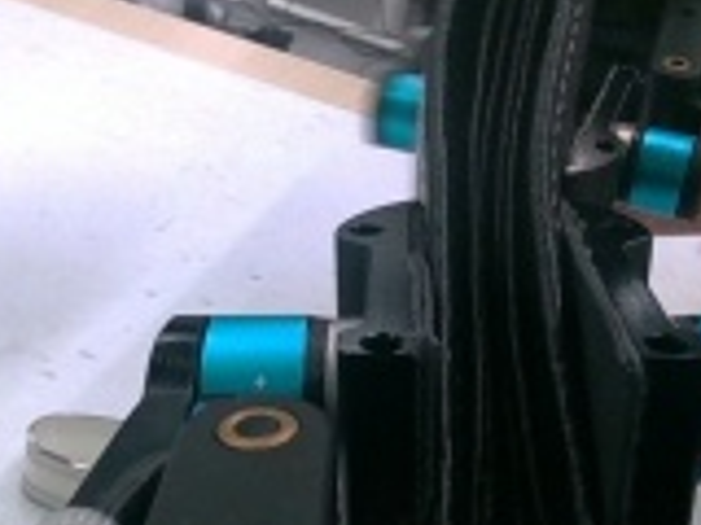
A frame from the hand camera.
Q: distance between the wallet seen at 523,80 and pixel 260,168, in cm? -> Measured in 3D, the distance from the wallet seen at 523,80 to pixel 260,168 is 35.3 cm.
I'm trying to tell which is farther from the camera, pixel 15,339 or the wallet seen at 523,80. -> In this photo, of pixel 15,339 and the wallet seen at 523,80, the more distant one is pixel 15,339.
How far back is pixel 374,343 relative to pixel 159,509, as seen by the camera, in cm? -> The front-to-back separation from pixel 159,509 back to pixel 374,343 is 2.2 cm.
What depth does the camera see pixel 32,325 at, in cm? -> The z-distance from the camera to pixel 32,325 is 30.2 cm.
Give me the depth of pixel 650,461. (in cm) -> Judging by eye, pixel 650,461 is 8.1 cm from the camera.
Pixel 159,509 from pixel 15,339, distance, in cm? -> As the crow flies, pixel 159,509 to pixel 15,339 is 24.5 cm.
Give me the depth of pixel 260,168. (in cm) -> Pixel 260,168 is at a depth of 44.2 cm.
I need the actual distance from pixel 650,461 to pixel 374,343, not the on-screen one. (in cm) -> As the crow flies, pixel 650,461 to pixel 374,343 is 2.7 cm.
